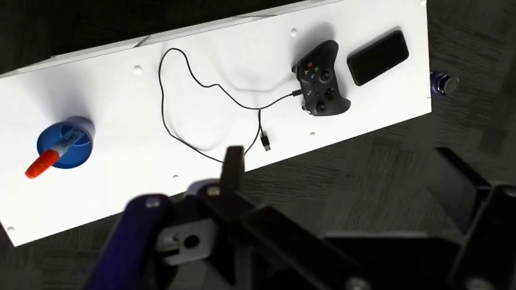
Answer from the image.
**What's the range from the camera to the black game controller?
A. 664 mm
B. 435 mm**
A

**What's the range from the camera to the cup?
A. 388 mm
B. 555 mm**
B

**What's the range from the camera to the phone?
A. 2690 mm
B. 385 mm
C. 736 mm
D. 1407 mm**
C

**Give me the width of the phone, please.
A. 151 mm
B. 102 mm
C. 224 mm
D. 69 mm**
D

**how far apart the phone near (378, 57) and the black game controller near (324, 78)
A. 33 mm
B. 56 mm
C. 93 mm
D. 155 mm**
D

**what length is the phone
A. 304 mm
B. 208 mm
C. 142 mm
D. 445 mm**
C

